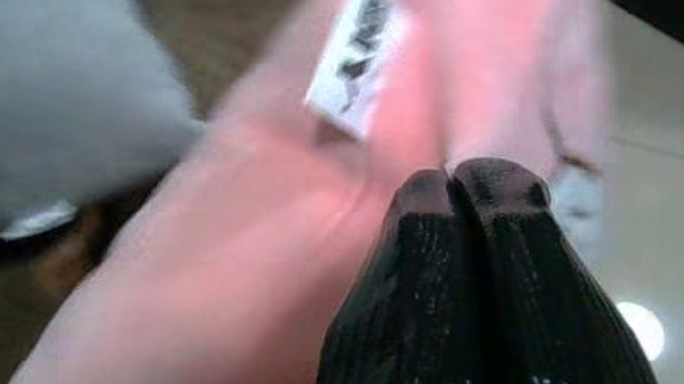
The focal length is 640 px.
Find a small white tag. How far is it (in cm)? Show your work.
Location: (371, 22)
Edge pixels: (328, 42), (384, 64)
Apparent size = √((384 − 328)² + (64 − 42)²) = 60 px
True size ≈ 1.3 cm
Distance from the camera = focal length × true size ÷ apparent size = 640 × 1.3 ÷ 60 = 13.9 cm
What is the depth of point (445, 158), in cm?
11.9
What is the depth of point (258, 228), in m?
0.12
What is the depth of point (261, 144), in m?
0.13
